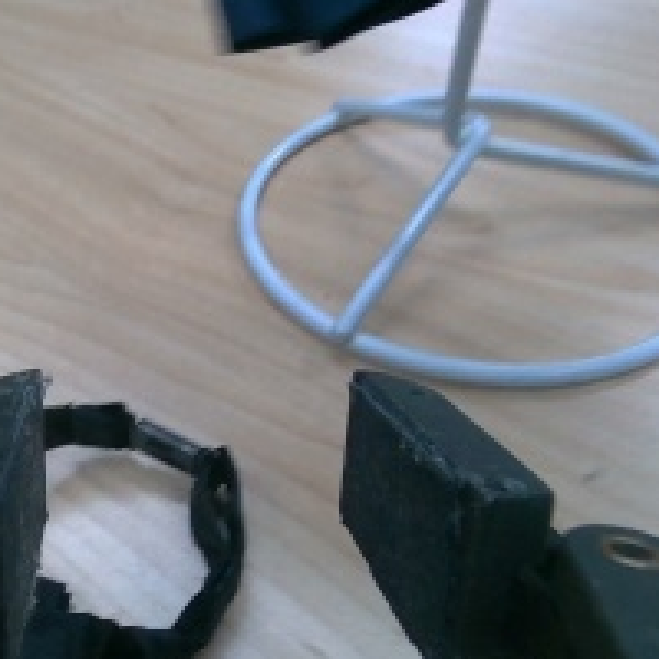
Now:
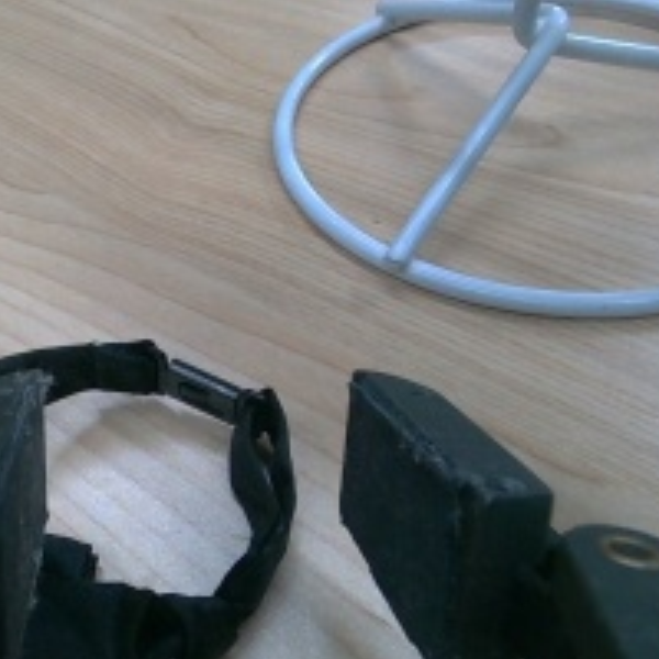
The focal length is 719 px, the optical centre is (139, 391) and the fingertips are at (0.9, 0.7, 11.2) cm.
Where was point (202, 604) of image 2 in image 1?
[161, 636]
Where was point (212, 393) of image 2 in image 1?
[175, 450]
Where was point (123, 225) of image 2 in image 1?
[102, 296]
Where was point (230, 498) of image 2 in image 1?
[190, 543]
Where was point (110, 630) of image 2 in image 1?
[78, 654]
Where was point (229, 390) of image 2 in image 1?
[189, 448]
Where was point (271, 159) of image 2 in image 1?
[236, 238]
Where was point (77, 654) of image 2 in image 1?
out of view
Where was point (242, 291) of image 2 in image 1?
[206, 358]
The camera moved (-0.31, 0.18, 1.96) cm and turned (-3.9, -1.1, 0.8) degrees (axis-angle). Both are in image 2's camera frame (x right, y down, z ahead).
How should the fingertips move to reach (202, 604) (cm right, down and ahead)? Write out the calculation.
Same point in image 1: (161, 636)
Lens distortion: small
Corrected for the turn = (161, 636) rotated by (3.9, 1.1, -0.8) degrees = (177, 582)
Disparity in x = 177 − 202 = -25 px
Pixels from centre = 177 − 139 = 38 px
Depth = (focal length × move right − pixels from centre × move ahead) / disparity = (719 × (-0.31) − 38 × 1.96) / (-25) = (-222.89 − 74.48) / (-25) = -297.37 / (-25) = 11.9 cm
Right of the camera = (x − centre x) × depth / focal length = (202 − 139) × 11.9 / 719 = 1.0 cm
Down from the camera = (y − centre y) × depth / focal length = (604 − 391) × 11.9 / 719 = 3.5 cm
From the fingertips = (right, down, depth) − fingertips = (1.0, 3.5, 11.9) − (0.9, 0.7, 11.2) = (0.1, 2.8, 0.7) cm
Would closing now pinch that exact spot? no
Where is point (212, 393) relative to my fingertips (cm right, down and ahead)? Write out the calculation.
Same point in image 1: (175, 450)
Lens distortion: small
Corrected for the turn = (175, 450) rotated by (3.9, 1.1, -0.8) degrees = (189, 400)
Disparity in x = 189 − 212 = -23 px
Pixels from centre = 189 − 139 = 50 px
Depth = (focal length × move right − pixels from centre × move ahead) / disparity = (719 × (-0.31) − 50 × 1.96) / (-23) = (-222.89 − 98) / (-23) = -320.89 / (-23) = 14.0 cm
Right of the camera = (x − centre x) × depth / focal length = (212 − 139) × 14.0 / 719 = 1.4 cm
Down from the camera = (y − centre y) × depth / focal length = (393 − 391) × 14.0 / 719 = 0.0 cm
From the fingertips = (right, down, depth) − fingertips = (1.4, 0.0, 14.0) − (0.9, 0.7, 11.2) = (0.5, -0.7, 2.8) cm
Would closing now pinch that exact spot? no
